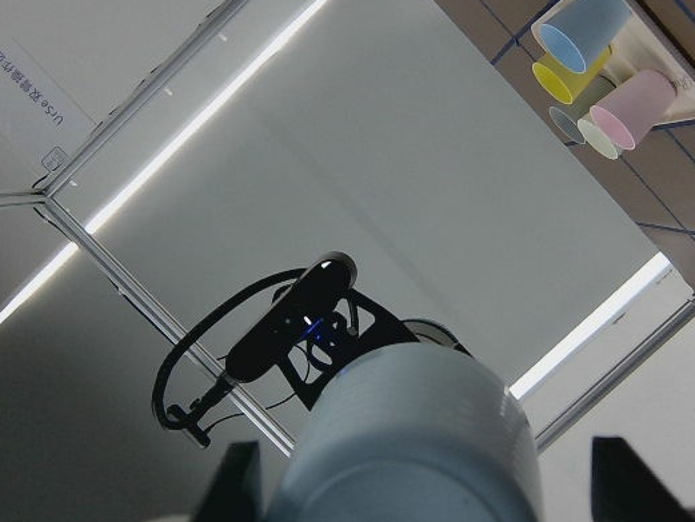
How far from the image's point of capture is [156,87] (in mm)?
1320

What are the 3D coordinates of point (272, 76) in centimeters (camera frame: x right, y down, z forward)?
(-29.6, -73.2, 244.1)

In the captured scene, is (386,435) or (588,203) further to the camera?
(588,203)

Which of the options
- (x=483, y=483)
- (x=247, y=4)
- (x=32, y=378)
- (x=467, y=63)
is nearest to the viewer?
(x=483, y=483)

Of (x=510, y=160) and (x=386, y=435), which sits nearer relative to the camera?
(x=386, y=435)

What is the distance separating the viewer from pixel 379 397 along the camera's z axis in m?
0.17

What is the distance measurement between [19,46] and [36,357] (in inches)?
49.11

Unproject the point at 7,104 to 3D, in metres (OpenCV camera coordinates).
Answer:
(-1.352, -0.623, 2.502)

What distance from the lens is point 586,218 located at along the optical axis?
94.95 inches

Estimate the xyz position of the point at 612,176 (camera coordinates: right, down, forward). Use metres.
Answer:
(0.540, -0.171, 1.221)

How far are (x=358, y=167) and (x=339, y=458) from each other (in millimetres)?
2341

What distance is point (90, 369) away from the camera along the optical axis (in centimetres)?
258.9

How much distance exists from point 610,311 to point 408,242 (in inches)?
33.31

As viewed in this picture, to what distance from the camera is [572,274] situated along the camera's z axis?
243.8 centimetres

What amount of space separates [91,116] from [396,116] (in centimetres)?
121.8

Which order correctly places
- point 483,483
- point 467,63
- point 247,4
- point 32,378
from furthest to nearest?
point 32,378, point 467,63, point 247,4, point 483,483

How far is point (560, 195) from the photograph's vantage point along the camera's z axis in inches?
94.87

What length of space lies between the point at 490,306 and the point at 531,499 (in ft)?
7.85

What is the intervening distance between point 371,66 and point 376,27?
15.1 cm

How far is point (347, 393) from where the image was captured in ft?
0.60

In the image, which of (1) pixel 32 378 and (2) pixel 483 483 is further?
(1) pixel 32 378

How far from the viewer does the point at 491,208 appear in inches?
95.87

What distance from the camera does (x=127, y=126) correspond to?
1363mm
